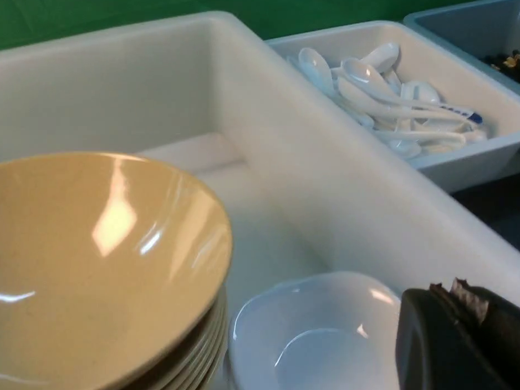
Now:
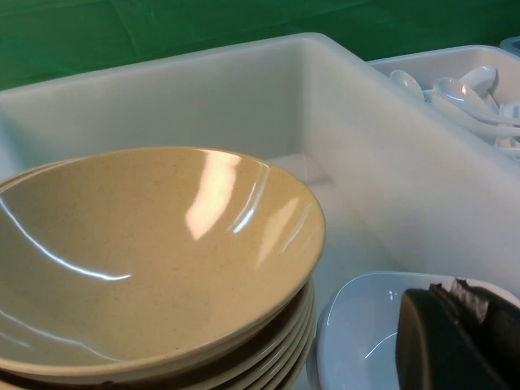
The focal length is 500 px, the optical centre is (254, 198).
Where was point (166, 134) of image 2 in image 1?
[71, 120]
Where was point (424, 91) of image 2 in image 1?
[332, 70]
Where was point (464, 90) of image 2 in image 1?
[368, 72]
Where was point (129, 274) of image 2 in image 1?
[39, 289]
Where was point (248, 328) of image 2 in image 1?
[160, 361]
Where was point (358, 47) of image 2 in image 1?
[267, 23]
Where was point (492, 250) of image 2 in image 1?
[389, 246]
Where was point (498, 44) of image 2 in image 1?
[402, 19]
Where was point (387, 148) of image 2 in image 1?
[296, 141]
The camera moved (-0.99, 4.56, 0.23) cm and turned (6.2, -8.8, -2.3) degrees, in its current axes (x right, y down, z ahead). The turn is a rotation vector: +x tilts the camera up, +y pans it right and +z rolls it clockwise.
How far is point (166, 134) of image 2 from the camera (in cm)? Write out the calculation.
Match in image 1: (71, 120)
Lens distortion: small
Corrected for the turn = (71, 120) rotated by (-6.2, 8.8, 2.3) degrees = (158, 172)
Parallax in y = 172 − 134 = 38 px
Pixels from centre = 172 − 198 = -26 px
Depth = (focal length × move down − pixels from centre × move ahead) / parallax = (500 × 4.56 − (-26) × 0.23) / 38 = (2280 − (-5.98)) / 38 = 2285.98 / 38 = 60.2 cm
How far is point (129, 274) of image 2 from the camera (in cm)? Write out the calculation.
Match in image 1: (39, 289)
Lens distortion: small
Corrected for the turn = (39, 289) rotated by (-6.2, 8.8, 2.3) degrees = (117, 333)
Parallax in y = 333 − 274 = 59 px
Pixels from centre = 333 − 198 = 135 px
Depth = (focal length × move down − pixels from centre × move ahead) / parallax = (500 × 4.56 − 135 × 0.23) / 59 = (2280 − 31.05) / 59 = 2248.95 / 59 = 38.1 cm
